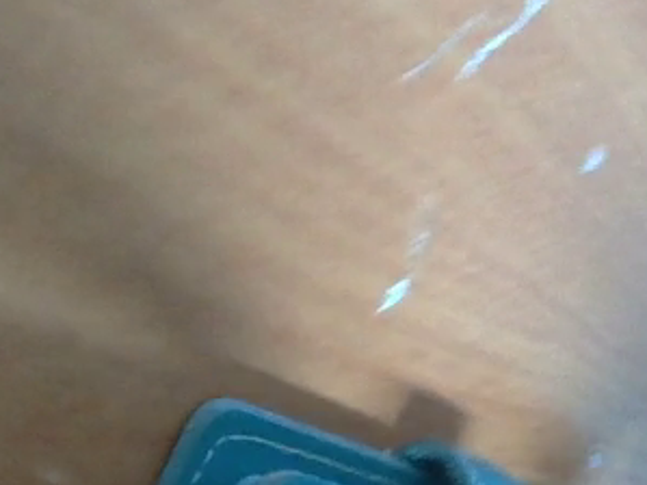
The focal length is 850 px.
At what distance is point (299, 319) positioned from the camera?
0.109 metres

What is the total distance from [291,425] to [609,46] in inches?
3.44

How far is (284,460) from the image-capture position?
10.6 centimetres

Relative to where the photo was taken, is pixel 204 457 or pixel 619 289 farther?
pixel 619 289

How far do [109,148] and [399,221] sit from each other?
4.8 cm

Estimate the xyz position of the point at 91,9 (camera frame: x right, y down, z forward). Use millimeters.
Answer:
(-22, -22, 80)

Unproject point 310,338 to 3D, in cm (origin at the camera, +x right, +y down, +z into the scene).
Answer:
(-0.2, 1.3, 11.2)

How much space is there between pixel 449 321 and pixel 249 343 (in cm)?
4.1

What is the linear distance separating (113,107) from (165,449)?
1.57 inches

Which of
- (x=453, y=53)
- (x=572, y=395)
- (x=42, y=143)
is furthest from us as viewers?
(x=572, y=395)

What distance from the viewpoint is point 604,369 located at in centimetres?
18.0

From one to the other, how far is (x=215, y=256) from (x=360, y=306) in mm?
28

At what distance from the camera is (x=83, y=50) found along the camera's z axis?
80mm

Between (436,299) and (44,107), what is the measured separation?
2.77 inches

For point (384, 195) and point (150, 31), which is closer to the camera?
point (150, 31)

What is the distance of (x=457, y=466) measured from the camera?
12.3cm

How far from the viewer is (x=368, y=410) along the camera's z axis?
124 millimetres

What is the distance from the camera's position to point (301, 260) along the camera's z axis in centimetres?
10.7

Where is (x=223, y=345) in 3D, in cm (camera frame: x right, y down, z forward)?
(-1.2, 1.2, 10.0)

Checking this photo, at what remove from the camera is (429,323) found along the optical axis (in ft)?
0.428

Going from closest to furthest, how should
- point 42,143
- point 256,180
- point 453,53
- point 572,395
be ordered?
point 42,143 < point 256,180 < point 453,53 < point 572,395

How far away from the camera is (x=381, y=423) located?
0.127 metres
